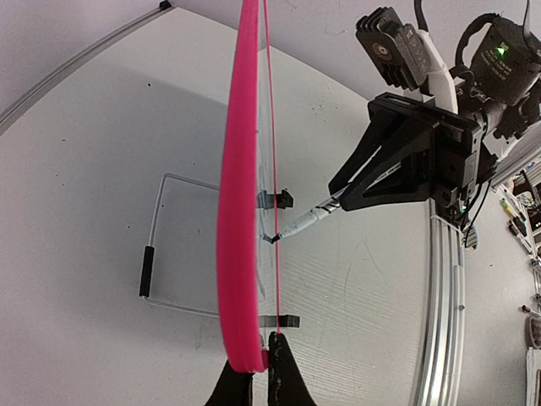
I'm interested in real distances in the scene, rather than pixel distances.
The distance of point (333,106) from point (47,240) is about 545 mm.
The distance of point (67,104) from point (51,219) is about 190 mm.
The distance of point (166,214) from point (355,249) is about 265 mm.
